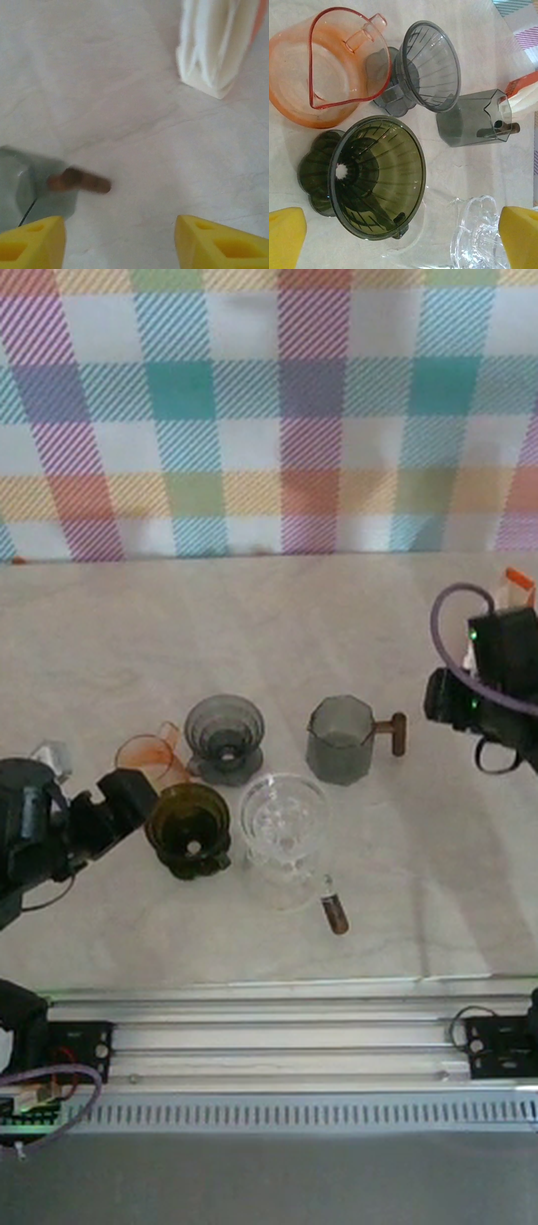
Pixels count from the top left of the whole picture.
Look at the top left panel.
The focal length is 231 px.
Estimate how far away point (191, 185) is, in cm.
26.1
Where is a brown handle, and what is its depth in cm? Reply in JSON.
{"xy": [88, 180], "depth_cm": 20.7}
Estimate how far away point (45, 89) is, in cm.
33.0
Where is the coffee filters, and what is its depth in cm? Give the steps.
Location: (217, 47)
Endpoints: (179, 40), (247, 50)
Span in the image = sqrt((247 - 179)^2 + (50 - 40)^2) = 69 px
Real span ≈ 6.6 cm
Distance from the camera = focal length * real span / span in the image = 231 * 6.6 / 69 = 22.1 cm
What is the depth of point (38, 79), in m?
0.336
